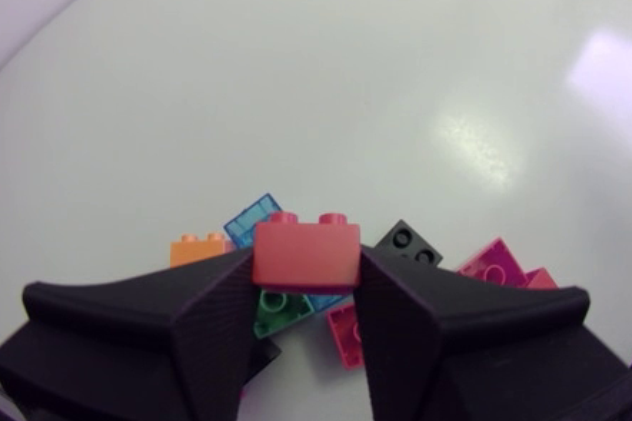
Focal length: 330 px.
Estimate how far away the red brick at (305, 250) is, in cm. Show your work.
Physical span ≈ 2.1 cm
Edges: (304, 292), (306, 222)
Span in pixels = √((306 − 304)² + (292 − 222)²) = 70 px
Depth = focal length × physical span ÷ span in pixels = 330 × 2.1 ÷ 70 = 9.9 cm
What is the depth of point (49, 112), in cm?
27.1
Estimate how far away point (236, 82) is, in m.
0.245
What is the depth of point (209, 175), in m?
0.211
